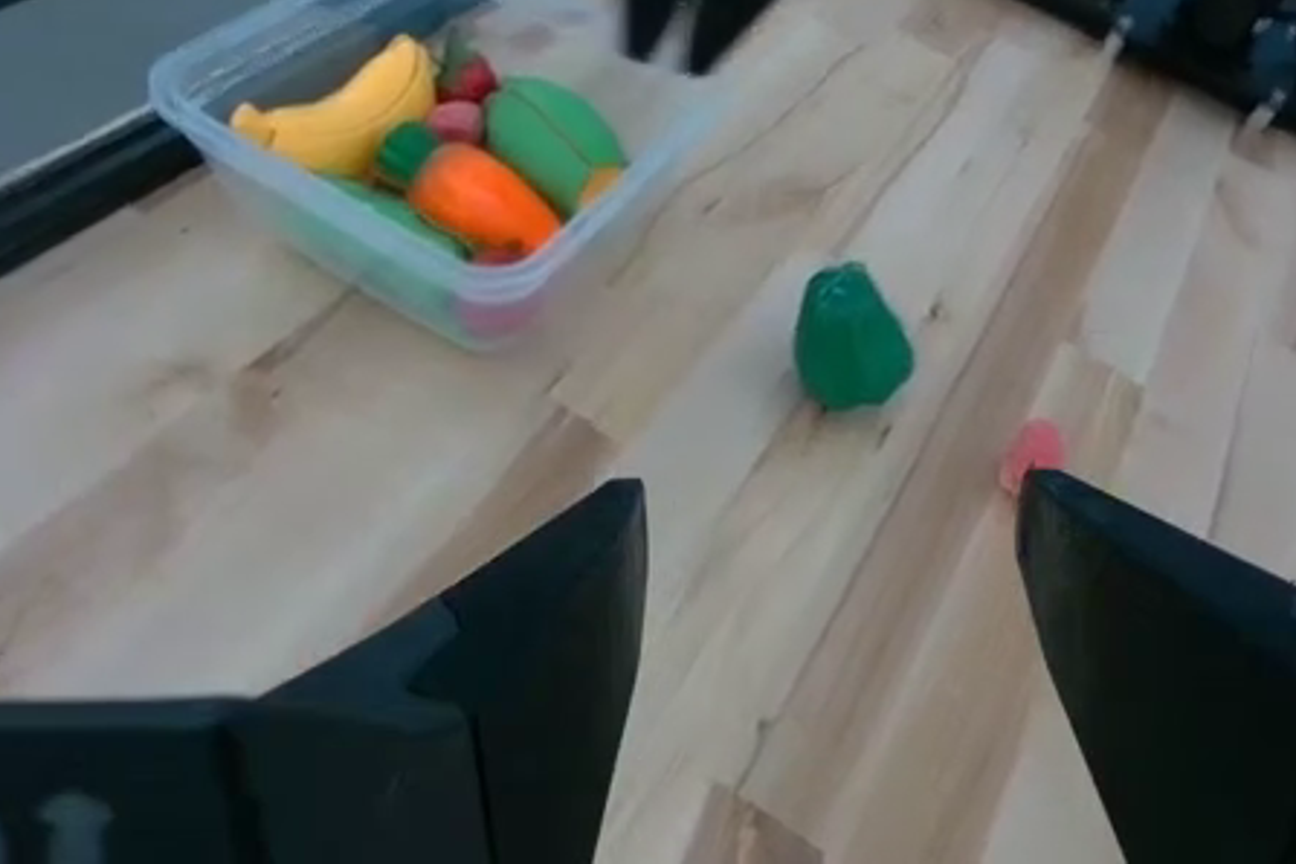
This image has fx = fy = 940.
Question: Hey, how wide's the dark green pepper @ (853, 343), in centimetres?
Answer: 4.4 cm

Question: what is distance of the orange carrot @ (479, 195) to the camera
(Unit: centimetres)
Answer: 37.8 cm

